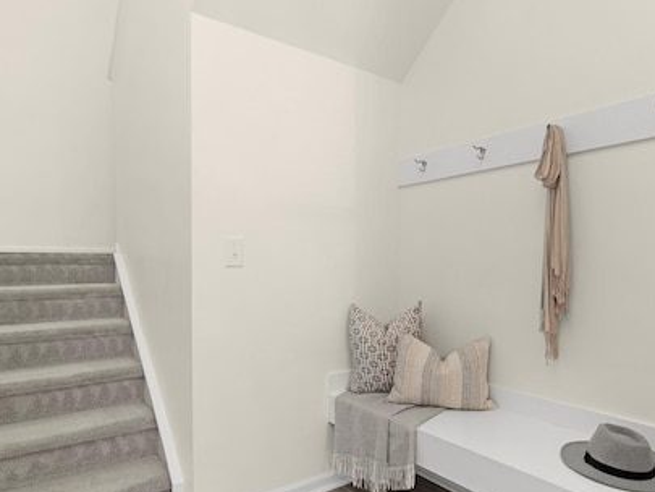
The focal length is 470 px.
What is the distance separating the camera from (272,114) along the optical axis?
2187mm

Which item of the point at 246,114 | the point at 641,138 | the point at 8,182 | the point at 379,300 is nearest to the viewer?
the point at 641,138

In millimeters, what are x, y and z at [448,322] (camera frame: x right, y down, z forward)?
(619, 392, 2331)

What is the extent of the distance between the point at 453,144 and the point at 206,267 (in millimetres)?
1311

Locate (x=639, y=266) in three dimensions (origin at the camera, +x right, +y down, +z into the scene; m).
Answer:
(1.12, 0.07, 1.62)

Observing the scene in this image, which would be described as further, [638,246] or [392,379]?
[392,379]

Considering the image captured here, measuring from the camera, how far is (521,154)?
1993mm

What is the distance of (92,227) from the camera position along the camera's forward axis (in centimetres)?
377

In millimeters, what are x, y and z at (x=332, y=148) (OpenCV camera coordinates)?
(33, -476, 2377)

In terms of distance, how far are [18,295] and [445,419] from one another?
2.32 m

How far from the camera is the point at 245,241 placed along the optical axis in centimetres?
209

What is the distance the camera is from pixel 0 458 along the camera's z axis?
1.94 meters

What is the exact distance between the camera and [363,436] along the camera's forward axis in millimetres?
2053

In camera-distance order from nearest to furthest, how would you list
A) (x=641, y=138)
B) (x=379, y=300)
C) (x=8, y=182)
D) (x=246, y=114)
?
(x=641, y=138) < (x=246, y=114) < (x=379, y=300) < (x=8, y=182)

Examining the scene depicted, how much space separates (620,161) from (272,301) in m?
1.51

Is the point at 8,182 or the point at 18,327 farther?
the point at 8,182

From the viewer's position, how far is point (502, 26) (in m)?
2.14

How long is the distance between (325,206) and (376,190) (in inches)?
14.1

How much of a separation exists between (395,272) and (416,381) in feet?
2.43

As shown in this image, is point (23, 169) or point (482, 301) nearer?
point (482, 301)

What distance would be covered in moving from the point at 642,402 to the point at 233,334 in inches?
63.2

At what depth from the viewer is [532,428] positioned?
5.88ft

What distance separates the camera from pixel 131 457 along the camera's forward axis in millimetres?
2202
